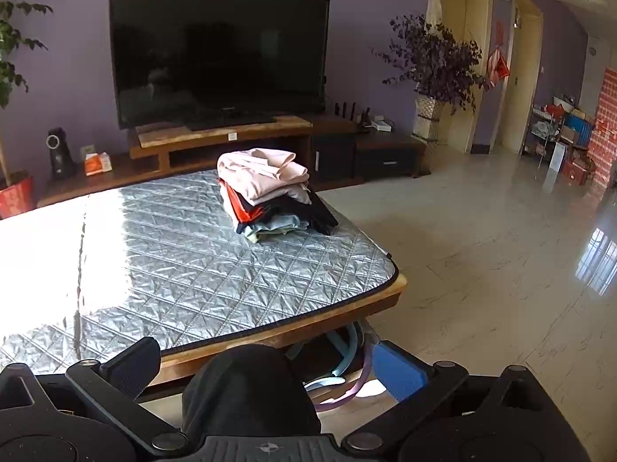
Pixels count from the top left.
Query: Which is the far one, the bedspread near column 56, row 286 or the TV?
a) the TV
b) the bedspread
Result: a) the TV
Query: What's the actual width across the peach-pink garment?
a) 61.3 cm
b) 120.4 cm
c) 15.9 cm
d) 31.2 cm
Result: c) 15.9 cm
